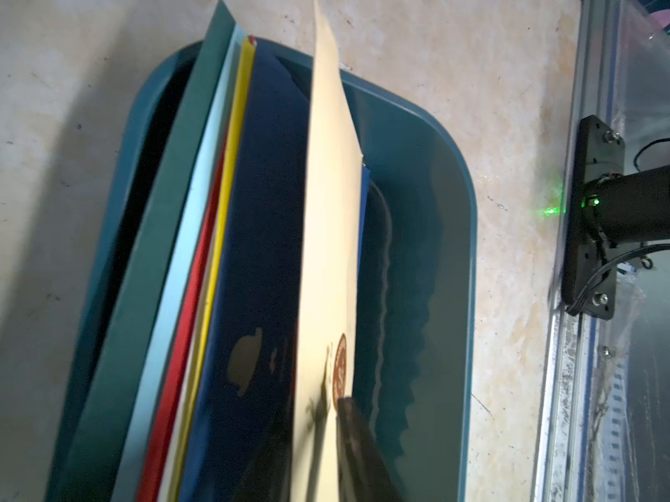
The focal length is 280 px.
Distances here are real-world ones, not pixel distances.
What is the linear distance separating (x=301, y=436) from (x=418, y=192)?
14.1 centimetres

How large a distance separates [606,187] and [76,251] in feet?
1.448

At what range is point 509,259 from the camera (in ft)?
0.880

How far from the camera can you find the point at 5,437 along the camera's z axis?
4.67 inches

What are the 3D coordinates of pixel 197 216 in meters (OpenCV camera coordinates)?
(-0.042, -0.010, 0.084)

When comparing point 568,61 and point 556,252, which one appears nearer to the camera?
point 556,252

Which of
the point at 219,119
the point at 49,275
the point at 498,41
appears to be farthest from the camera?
the point at 498,41

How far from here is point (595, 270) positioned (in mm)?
299

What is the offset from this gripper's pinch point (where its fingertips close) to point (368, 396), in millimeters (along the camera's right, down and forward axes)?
(26, 41, 93)

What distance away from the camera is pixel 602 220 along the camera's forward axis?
296mm

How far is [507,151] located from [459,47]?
0.332 ft

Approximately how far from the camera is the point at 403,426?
16.7 cm

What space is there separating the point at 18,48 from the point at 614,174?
1.638 ft

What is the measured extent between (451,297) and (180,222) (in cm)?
13.5

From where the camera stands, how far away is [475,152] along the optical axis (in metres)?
0.261

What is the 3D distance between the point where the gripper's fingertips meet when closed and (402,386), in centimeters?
9.4

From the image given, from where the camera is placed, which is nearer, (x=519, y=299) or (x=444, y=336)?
(x=444, y=336)

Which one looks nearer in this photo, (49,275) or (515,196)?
(49,275)

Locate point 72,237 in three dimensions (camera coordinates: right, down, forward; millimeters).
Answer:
(-133, -7, 134)

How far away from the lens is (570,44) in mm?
342

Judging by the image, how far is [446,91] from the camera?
25.2 cm

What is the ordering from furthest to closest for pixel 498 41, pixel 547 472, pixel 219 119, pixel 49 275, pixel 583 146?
pixel 583 146 → pixel 498 41 → pixel 547 472 → pixel 49 275 → pixel 219 119

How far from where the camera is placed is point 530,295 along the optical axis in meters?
0.276

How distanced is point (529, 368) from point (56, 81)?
392 millimetres

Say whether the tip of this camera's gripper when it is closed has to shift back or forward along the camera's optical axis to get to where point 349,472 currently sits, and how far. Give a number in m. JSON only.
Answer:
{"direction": "back", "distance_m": 0.031}

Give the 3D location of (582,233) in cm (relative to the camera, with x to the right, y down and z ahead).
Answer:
(25.2, -1.7, 30.0)

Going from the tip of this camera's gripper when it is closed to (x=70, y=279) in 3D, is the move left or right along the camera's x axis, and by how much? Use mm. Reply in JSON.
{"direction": "left", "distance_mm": 127}
